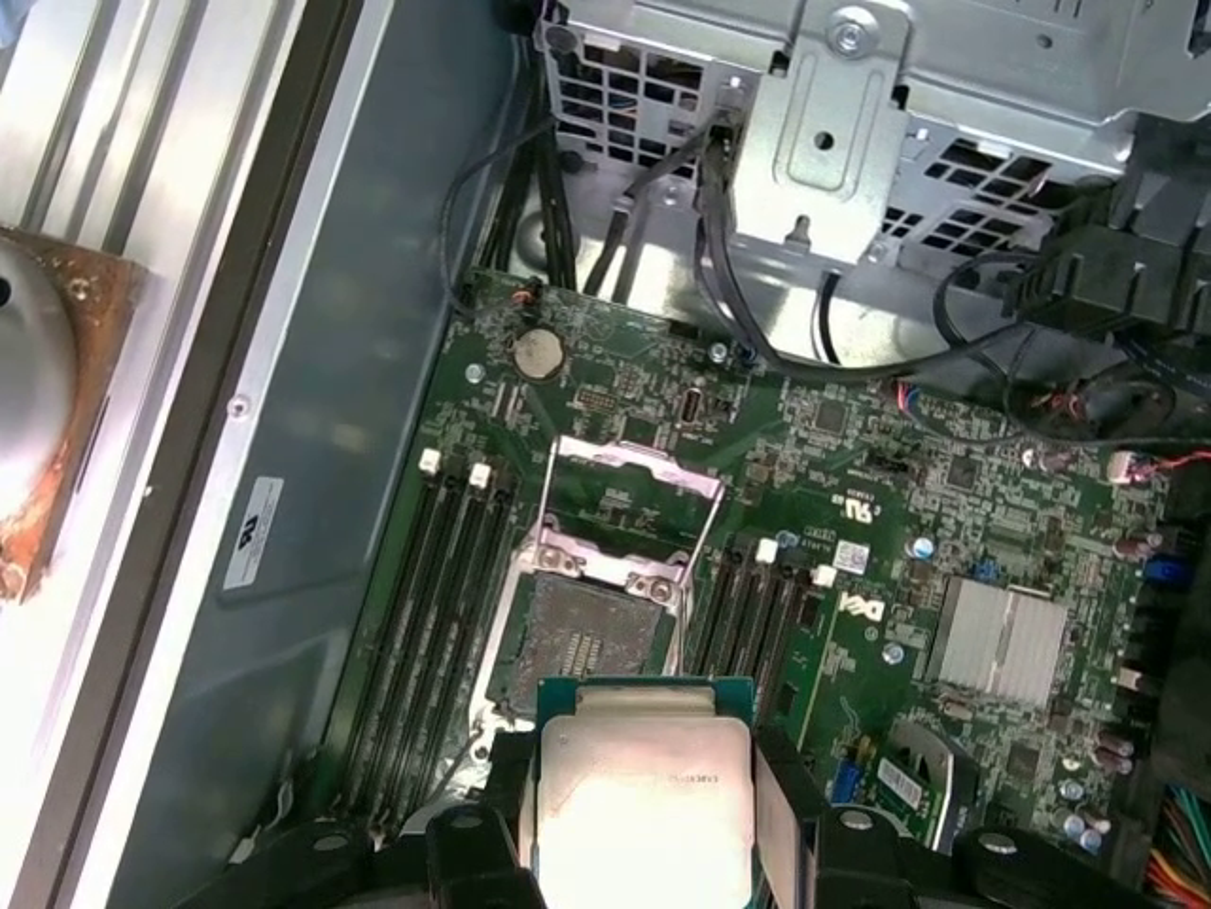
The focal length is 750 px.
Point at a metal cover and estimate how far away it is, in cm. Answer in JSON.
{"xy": [35, 332], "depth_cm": 30.3}
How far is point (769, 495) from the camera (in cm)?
30.7
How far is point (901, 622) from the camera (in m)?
0.302
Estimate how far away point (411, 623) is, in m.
0.299
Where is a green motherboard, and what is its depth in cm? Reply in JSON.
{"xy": [905, 586], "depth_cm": 30.3}
